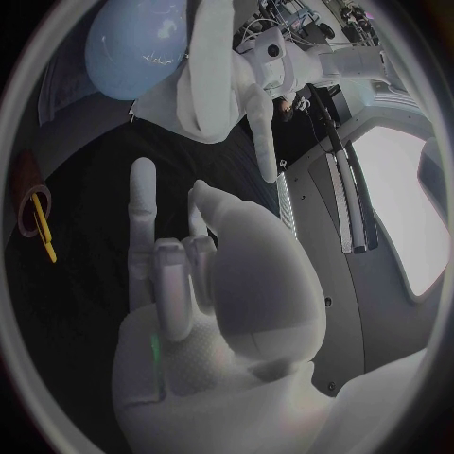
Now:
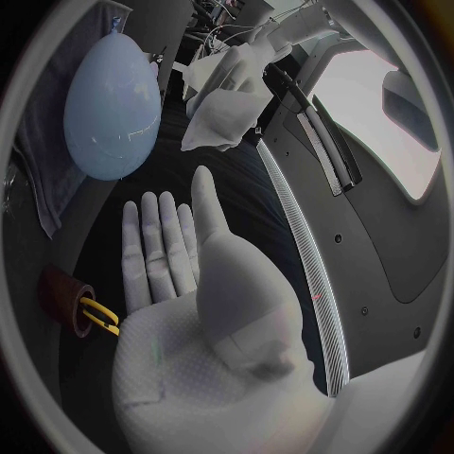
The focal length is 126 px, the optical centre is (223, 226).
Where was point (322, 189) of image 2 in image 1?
[326, 247]
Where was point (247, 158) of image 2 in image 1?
[264, 183]
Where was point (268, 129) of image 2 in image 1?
[292, 166]
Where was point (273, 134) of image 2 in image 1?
[296, 174]
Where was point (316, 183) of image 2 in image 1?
[322, 239]
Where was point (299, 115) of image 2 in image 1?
[328, 156]
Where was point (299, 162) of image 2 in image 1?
[312, 210]
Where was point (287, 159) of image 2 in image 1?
[301, 202]
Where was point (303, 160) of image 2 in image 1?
[316, 210]
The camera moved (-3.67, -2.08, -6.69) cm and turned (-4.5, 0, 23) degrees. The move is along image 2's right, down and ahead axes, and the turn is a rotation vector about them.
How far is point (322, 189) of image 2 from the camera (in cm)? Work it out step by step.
In image 1: (326, 247)
Lens distortion: too large to triangulate
Depth by eye ≈ 126.9 cm
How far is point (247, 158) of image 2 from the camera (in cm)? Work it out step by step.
In image 1: (264, 183)
Lens distortion: too large to triangulate
Depth by eye ≈ 193.8 cm
